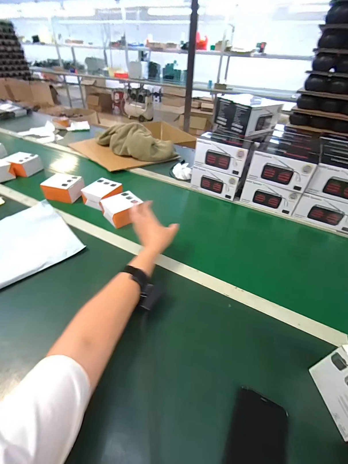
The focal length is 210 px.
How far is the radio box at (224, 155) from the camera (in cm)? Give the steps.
Edge pixels: (195, 146), (246, 161)
True size ≈ 21.0 cm
Size in pixels = sqrt((246 - 195)^2 + (161 - 146)^2) = 53 px
Distance from the camera = focal length * true size / size in pixels = 210 * 21.0 / 53 = 83.2 cm
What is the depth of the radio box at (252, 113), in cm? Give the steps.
Edge pixels: (214, 110), (277, 121)
True size ≈ 27.2 cm
Size in pixels = sqrt((277 - 214)^2 + (121 - 110)^2) = 64 px
Distance from the camera = focal length * true size / size in pixels = 210 * 27.2 / 64 = 89.2 cm
